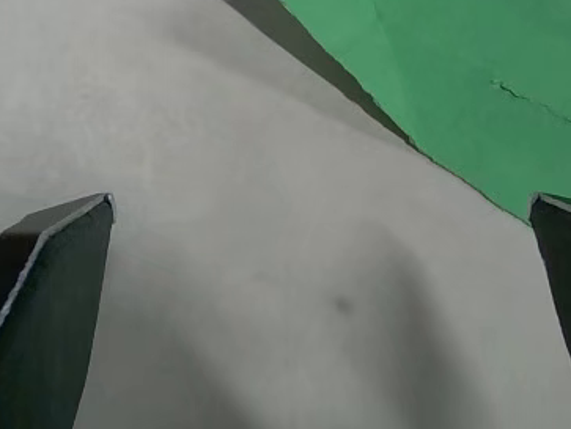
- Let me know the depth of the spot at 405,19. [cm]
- 17.9 centimetres
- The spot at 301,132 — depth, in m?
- 0.157 metres
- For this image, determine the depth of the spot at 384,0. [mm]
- 182 millimetres
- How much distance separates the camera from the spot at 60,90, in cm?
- 15.3 centimetres
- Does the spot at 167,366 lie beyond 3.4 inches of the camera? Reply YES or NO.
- YES
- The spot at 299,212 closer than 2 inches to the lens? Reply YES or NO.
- NO
